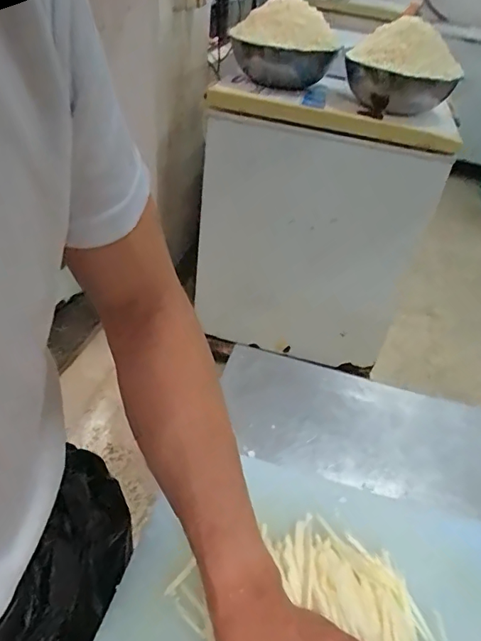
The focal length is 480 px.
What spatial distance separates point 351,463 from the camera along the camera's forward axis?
1.822ft

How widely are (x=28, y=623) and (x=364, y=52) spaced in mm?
1341

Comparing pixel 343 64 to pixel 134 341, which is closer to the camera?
pixel 134 341

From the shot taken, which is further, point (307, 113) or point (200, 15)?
point (200, 15)

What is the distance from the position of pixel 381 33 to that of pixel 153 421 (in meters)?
1.23

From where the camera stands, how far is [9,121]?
20.7 centimetres

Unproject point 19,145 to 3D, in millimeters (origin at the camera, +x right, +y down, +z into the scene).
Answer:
(-97, -77, 213)

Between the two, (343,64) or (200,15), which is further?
(200,15)

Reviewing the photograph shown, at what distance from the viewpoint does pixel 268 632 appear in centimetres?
30.1

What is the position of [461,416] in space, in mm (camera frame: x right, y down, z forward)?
(291, 126, 631)

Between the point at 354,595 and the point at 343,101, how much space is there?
1228mm

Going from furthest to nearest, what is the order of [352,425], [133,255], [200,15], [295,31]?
[200,15] → [295,31] → [352,425] → [133,255]

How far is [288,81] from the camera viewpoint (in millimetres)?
1284

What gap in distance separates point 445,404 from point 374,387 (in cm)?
9.6

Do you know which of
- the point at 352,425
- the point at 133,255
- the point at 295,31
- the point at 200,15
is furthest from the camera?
the point at 200,15

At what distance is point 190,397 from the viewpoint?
0.37 meters

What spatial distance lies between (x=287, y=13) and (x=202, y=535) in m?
1.29

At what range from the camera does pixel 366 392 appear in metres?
0.64

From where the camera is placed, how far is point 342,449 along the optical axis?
0.57m

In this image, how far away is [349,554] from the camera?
42.0 cm

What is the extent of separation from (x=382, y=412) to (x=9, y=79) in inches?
21.47

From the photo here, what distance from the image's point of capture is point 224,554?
32.7 centimetres

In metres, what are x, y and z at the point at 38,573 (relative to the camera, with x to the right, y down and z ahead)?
(-0.145, 0.182, 0.348)
